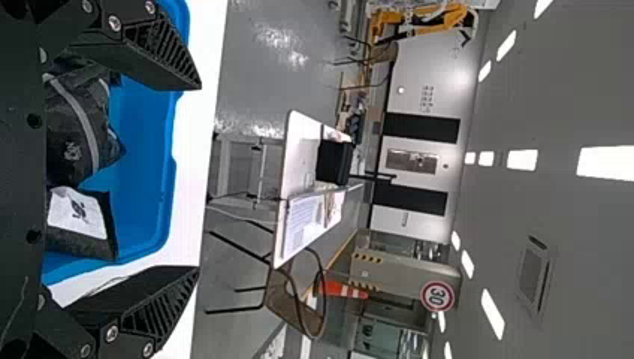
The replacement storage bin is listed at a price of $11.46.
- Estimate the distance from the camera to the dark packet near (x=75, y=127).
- 0.31 m
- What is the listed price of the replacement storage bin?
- The replacement storage bin is listed at $11.46.
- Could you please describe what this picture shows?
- The picture, which is turned on its side, shows a black gripper near a blue bin holding dark packets, with a table, a chair and a round sign in a large indoor space behind.
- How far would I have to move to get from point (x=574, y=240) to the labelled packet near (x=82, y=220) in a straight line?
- 3.92 m
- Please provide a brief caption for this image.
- Robot gripper above a blue bin in an industrial space
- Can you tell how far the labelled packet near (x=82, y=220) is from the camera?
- 0.32 m
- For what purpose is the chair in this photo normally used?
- A chair is normally used for sitting.
